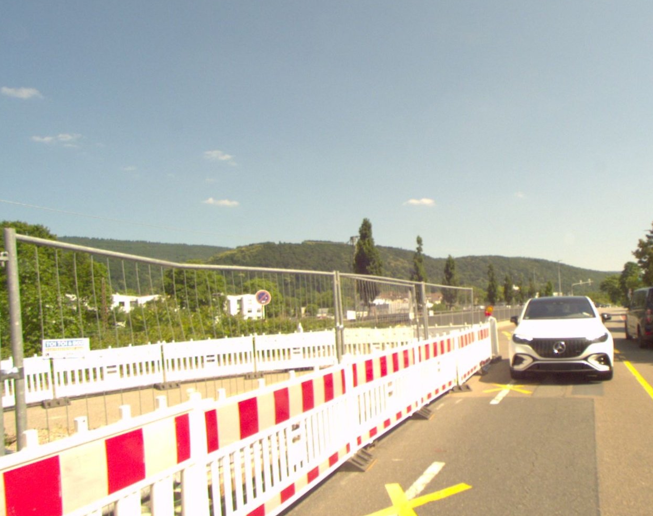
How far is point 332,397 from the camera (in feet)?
14.5

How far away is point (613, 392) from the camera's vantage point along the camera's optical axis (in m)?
7.60

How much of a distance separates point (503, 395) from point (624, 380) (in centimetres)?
285

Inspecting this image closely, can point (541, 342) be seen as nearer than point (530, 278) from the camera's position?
Yes

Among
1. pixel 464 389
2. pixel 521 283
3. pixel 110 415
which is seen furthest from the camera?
pixel 521 283

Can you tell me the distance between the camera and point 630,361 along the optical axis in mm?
11246

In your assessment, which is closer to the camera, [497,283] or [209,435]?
[209,435]

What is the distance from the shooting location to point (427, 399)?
6868 millimetres

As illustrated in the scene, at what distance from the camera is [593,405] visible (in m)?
6.70

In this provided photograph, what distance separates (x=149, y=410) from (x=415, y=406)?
18.9ft

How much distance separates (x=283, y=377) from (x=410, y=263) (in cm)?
1856

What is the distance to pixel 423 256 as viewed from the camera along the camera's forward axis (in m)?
30.2

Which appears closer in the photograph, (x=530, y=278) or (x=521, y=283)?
(x=521, y=283)

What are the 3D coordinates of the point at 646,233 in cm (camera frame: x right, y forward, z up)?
(3331, 4525, 266)

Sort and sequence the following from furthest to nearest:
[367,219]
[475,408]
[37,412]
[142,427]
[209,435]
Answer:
[367,219], [37,412], [142,427], [475,408], [209,435]

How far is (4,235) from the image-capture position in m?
90.5

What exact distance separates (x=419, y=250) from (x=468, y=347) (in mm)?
20993

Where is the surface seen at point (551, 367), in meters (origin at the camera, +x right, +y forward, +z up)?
(4.31, 8.36, -2.07)

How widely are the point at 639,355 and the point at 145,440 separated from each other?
1418 cm

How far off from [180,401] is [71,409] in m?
2.26

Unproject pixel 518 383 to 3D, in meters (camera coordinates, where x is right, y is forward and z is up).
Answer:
(4.02, 9.19, -2.58)

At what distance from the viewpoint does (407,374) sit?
6.44m

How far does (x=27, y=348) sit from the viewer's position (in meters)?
16.5
